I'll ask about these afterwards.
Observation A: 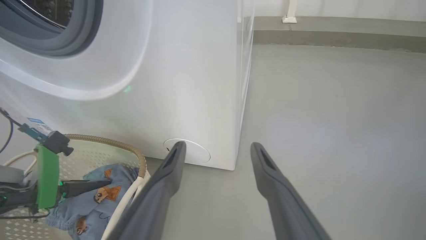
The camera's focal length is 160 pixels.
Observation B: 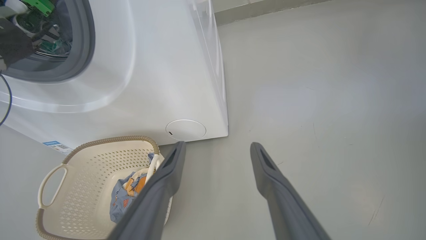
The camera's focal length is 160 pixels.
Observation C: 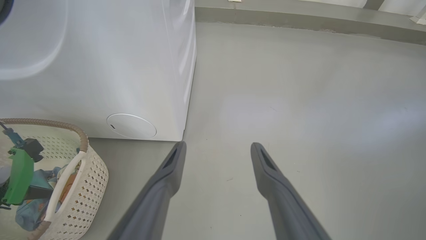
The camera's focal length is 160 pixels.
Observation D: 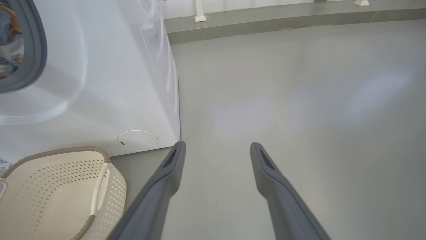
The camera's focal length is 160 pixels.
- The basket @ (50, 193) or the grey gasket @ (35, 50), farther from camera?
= basket
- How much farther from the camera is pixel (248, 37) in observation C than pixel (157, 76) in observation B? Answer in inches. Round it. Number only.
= 19
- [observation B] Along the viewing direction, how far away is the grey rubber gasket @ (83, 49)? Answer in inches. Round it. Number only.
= 10
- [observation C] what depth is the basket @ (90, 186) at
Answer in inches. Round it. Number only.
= 12
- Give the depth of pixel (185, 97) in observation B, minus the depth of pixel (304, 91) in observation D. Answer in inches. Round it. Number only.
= -12
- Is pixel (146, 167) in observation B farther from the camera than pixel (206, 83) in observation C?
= No.
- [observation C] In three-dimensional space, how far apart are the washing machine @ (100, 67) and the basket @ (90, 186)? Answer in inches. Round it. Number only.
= 9
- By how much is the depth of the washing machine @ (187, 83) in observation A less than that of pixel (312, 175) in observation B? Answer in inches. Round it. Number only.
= 6
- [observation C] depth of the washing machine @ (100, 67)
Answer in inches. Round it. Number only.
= 9
